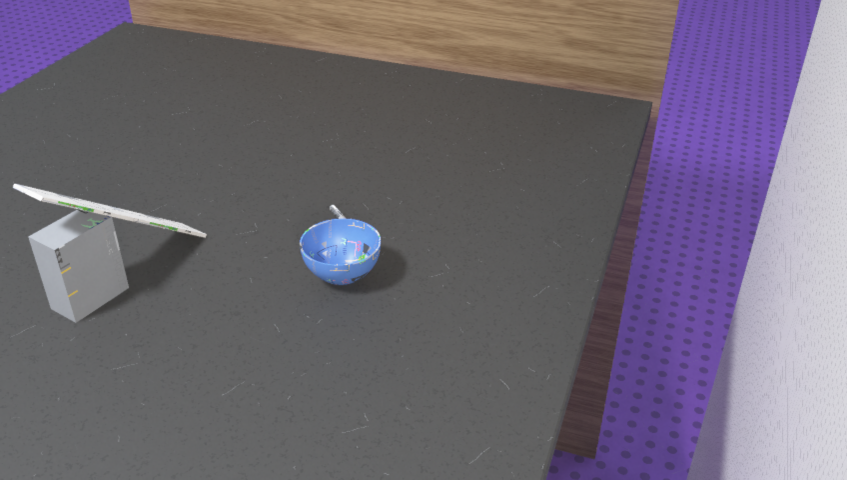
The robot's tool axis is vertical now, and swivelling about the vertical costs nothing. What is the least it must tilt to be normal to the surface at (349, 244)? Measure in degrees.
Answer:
56°
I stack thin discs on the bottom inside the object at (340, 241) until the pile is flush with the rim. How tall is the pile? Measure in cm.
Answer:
4.4 centimetres
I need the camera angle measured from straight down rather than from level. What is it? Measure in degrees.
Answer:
55°
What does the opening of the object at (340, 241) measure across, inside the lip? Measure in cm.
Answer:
8.4 centimetres
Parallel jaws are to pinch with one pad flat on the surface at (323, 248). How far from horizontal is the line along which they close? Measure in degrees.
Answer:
34°
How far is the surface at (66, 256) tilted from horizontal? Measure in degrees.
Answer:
90°
